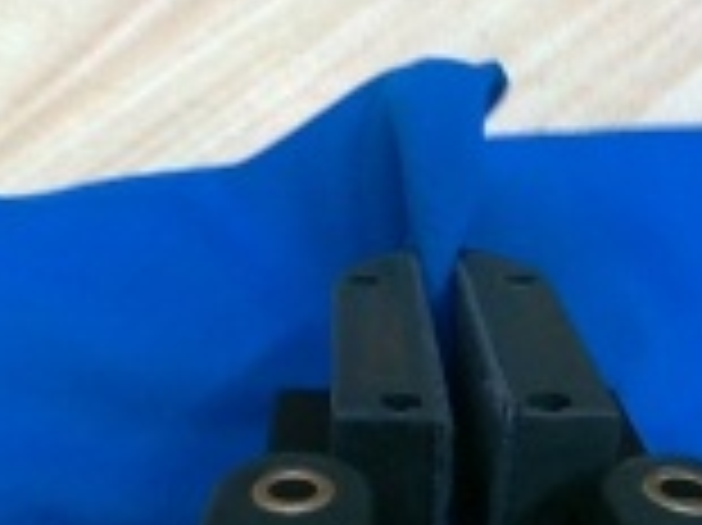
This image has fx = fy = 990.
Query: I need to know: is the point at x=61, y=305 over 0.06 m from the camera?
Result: Yes.
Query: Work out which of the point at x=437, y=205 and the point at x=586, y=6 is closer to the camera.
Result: The point at x=437, y=205.
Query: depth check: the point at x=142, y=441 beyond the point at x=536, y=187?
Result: No.
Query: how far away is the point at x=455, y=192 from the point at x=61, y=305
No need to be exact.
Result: Roughly 0.05 m.
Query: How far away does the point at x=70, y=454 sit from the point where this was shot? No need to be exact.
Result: Roughly 0.11 m.
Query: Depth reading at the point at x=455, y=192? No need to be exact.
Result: Roughly 0.13 m.
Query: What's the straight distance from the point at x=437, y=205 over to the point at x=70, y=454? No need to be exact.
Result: Roughly 0.05 m.
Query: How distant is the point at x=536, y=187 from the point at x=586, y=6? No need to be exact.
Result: Roughly 0.06 m.
